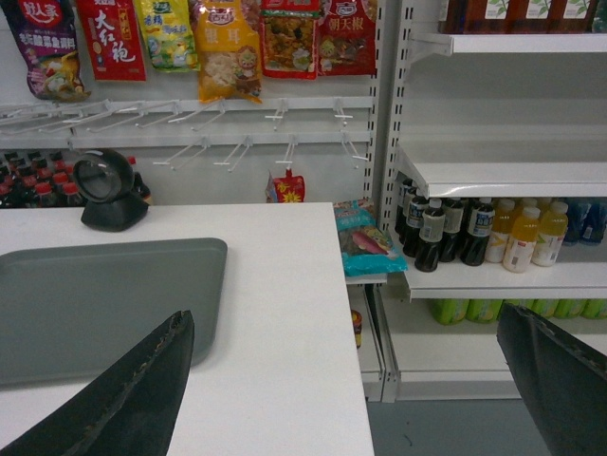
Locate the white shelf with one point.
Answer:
(503, 176)

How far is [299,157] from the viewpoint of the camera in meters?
1.141

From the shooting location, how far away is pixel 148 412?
0.078m

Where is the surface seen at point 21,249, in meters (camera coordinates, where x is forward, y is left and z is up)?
(0.611, 0.466, -0.021)

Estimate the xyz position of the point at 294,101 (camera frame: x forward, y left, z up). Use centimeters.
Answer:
(104.8, 4.4, 37.2)

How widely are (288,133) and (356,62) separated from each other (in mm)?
265

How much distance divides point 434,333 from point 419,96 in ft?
2.358

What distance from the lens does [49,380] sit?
38.9cm

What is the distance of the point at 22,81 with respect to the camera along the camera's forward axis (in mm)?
1008

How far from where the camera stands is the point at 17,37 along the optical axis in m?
0.931

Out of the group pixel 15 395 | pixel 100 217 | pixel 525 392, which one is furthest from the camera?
pixel 100 217

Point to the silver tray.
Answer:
(95, 295)

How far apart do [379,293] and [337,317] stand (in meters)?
0.936

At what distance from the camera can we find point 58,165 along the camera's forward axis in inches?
42.81

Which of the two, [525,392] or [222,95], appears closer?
[525,392]

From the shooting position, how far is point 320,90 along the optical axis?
1045mm

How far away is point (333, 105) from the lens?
105.8 centimetres

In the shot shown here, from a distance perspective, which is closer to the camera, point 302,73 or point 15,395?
point 15,395

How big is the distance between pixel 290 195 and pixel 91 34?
2.110 ft
